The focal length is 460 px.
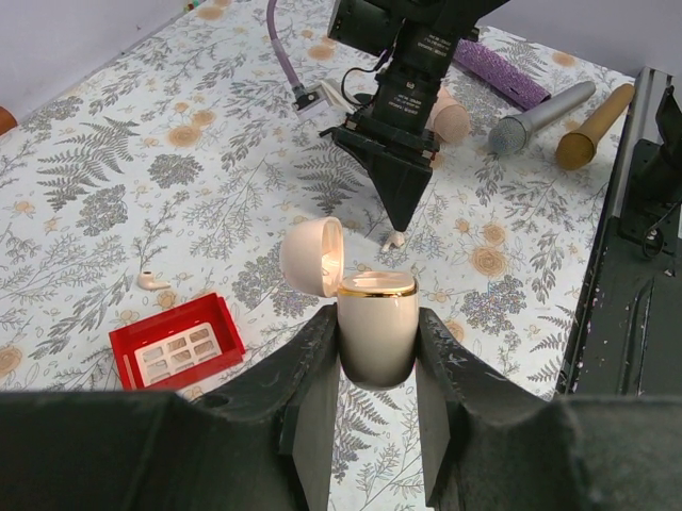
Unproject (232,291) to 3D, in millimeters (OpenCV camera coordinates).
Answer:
(-110, 37, 483)

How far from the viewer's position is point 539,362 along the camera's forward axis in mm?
446

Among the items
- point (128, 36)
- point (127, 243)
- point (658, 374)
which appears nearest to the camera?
point (658, 374)

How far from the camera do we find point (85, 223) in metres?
0.53

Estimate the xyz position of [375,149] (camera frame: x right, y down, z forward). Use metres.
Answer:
(0.034, -0.102, 0.442)

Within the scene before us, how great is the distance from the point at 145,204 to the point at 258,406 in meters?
0.52

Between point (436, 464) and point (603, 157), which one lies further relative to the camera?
point (603, 157)

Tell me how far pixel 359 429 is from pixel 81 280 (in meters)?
0.32

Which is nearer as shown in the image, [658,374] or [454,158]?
[658,374]

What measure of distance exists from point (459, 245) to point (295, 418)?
0.47 m

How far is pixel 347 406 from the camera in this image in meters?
0.42

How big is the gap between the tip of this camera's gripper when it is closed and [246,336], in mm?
329

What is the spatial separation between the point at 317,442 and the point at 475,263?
44.4cm

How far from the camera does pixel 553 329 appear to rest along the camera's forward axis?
1.529 ft

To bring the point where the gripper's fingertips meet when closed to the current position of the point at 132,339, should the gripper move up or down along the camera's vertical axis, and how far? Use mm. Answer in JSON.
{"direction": "down", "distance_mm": 56}

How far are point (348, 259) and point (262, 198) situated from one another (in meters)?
0.13

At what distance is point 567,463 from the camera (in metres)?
0.03

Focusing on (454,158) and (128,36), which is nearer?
(454,158)

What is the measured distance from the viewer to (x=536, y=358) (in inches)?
17.65

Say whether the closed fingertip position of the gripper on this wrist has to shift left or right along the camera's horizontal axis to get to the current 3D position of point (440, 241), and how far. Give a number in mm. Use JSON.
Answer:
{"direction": "right", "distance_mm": 105}

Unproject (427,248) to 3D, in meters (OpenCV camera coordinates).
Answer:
(0.100, -0.008, 0.521)

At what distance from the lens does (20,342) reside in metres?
0.45

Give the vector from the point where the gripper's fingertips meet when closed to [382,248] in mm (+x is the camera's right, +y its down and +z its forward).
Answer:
(36, -28, 370)

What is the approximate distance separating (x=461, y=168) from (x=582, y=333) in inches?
10.06

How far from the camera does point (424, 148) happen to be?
1.455ft

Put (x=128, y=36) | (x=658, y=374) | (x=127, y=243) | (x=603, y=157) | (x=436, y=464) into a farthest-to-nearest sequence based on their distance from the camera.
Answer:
(x=128, y=36) > (x=603, y=157) > (x=127, y=243) > (x=658, y=374) > (x=436, y=464)

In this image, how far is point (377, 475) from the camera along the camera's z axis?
0.39 m
